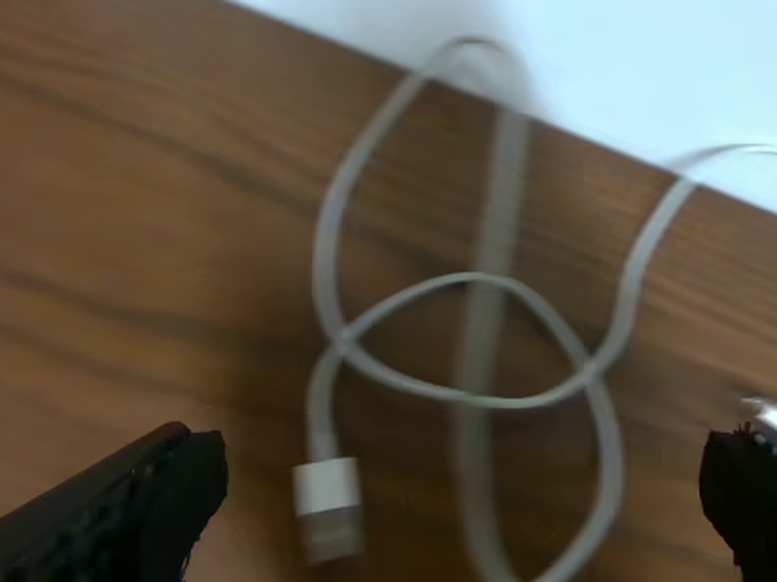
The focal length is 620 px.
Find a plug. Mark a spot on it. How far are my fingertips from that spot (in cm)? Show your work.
Where the fingertips would meet: at (461, 460), depth ~ 9.5 cm
Plug: at (326, 479), depth ~ 18.2 cm
Ahead = object depth - fingertip depth = 18.2 - 9.5 = 8.7 cm
Right of the fingertips ~ -4.1 cm
Down from the fingertips ~ 3.6 cm
Distance = sqrt(ahead**2 + right**2 + down**2) = sqrt(8.7**2 + (-4.1)**2 + 3.6**2) = 10.3 cm
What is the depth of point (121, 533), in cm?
7.5
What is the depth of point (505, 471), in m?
0.19
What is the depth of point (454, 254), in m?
0.23
